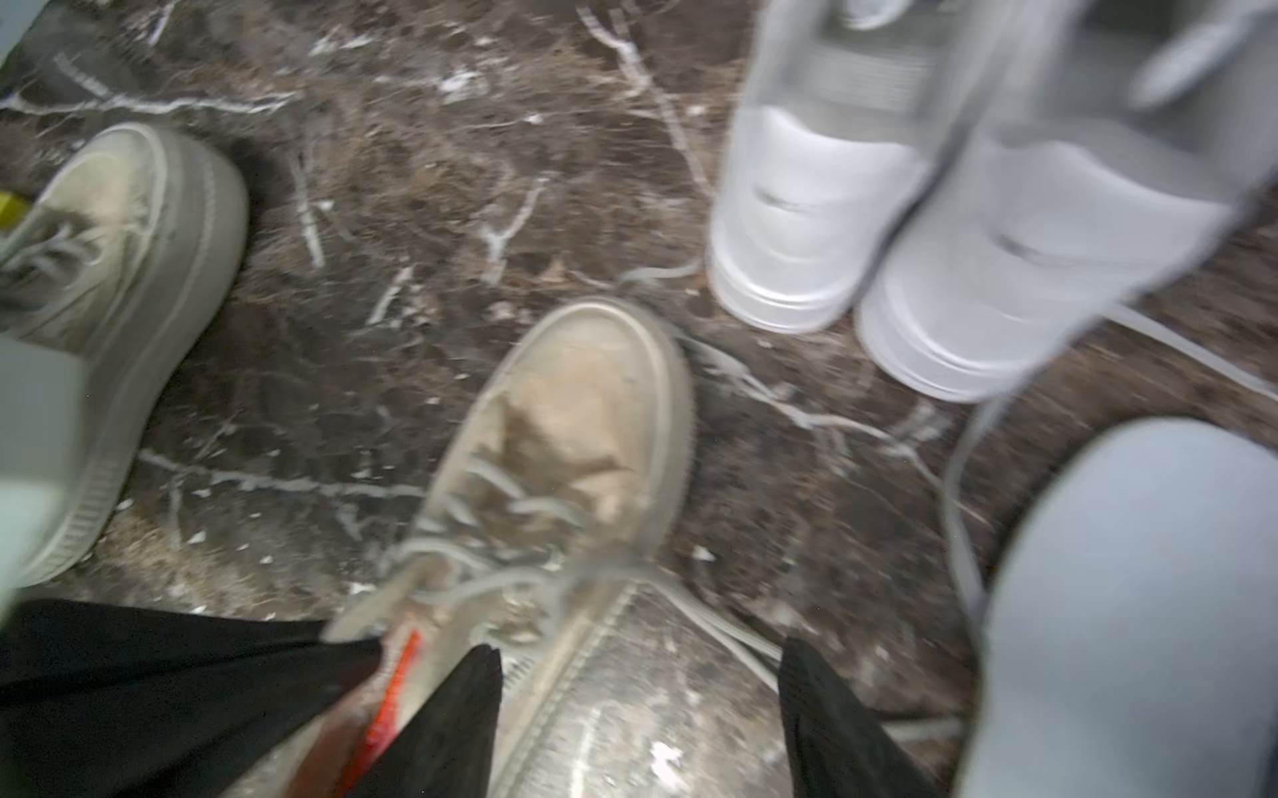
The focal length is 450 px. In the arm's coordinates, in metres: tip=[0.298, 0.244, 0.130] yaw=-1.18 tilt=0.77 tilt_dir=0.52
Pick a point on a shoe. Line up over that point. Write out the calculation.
Shoe: at (122, 253)
Spot straight below the gripper: (664, 609)
Offset right in the image ≈ -0.277 m
Offset up in the image ≈ 0.158 m
Image right, in the arm's axes = (cos(yaw), sin(yaw)) = (cos(-1.18), sin(-1.18)) = (0.381, -0.925)
Image up, in the arm's axes = (-sin(yaw), cos(yaw)) = (0.925, 0.381)
Move = offset right * image right + offset up * image up = -0.277 * (0.381, -0.925) + 0.158 * (0.925, 0.381) = (0.041, 0.316) m
New position = tip + move = (0.298, 0.244) + (0.041, 0.316) = (0.339, 0.560) m
Distance to move = sqrt(0.041^2 + 0.316^2) = 0.319 m
Lined up before moving (within 0.02 m)? 0.319 >= 0.02, so no
